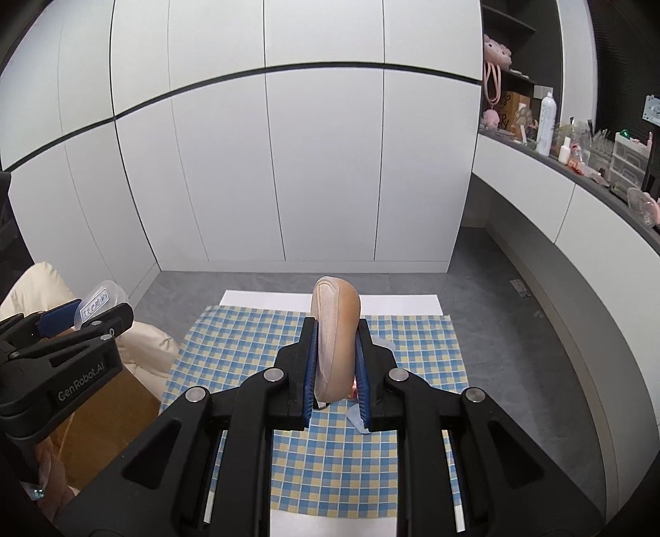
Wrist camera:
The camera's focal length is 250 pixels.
the spot at [321, 260] z-depth ... 1.314 m
the spot at [318, 239] camera distance ... 1.239 m
shallower of the spot at [213, 223] and the spot at [264, 468] ... the spot at [264, 468]
estimated depth of the spot at [287, 242] ... 1.252 m
front-most of the spot at [429, 301], the spot at [137, 254] ... the spot at [429, 301]
